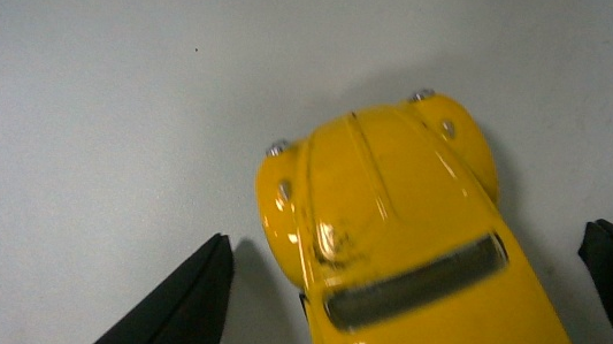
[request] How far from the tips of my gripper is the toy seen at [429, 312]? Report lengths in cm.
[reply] 2.7 centimetres.
